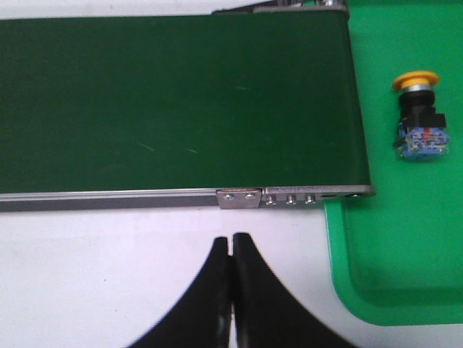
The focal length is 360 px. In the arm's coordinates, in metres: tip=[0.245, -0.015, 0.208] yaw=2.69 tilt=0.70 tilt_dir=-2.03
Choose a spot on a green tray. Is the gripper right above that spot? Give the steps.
Green tray: pixel (394, 275)
Where the gripper would land: (236, 279)
Gap right in the picture: about 0.133 m
Gap up in the picture: about 0.003 m
Picture right, in the arm's axes = (cos(yaw), sin(yaw)) = (cos(2.69), sin(2.69)) = (-0.900, 0.436)
Picture up, in the arm's axes = (-sin(yaw), cos(yaw)) = (-0.436, -0.900)
Move = gap right * picture right + gap up * picture up = 0.133 * (-0.900, 0.436) + 0.003 * (-0.436, -0.900) = (-0.121, 0.055) m
Goal = tip + move = (0.245, -0.015) + (-0.121, 0.055) = (0.124, 0.040) m
Length of the move = sqrt((-0.121)^2 + 0.055^2) = 0.133 m
Lined up (within 0.02 m)? 0.133 >= 0.02, so no
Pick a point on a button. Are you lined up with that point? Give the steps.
Button: pixel (419, 117)
Where the gripper would land: (236, 279)
Gap right in the picture: about 0.159 m
Gap up in the picture: about 0.130 m
Picture right, in the arm's axes = (cos(yaw), sin(yaw)) = (cos(2.69), sin(2.69)) = (-0.900, 0.436)
Picture up, in the arm's axes = (-sin(yaw), cos(yaw)) = (-0.436, -0.900)
Move = gap right * picture right + gap up * picture up = 0.159 * (-0.900, 0.436) + 0.130 * (-0.436, -0.900) = (-0.200, -0.048) m
Goal = tip + move = (0.245, -0.015) + (-0.200, -0.048) = (0.045, -0.063) m
Length of the move = sqrt((-0.200)^2 + (-0.048)^2) = 0.206 m
Lined up (within 0.02 m)? 0.206 >= 0.02, so no
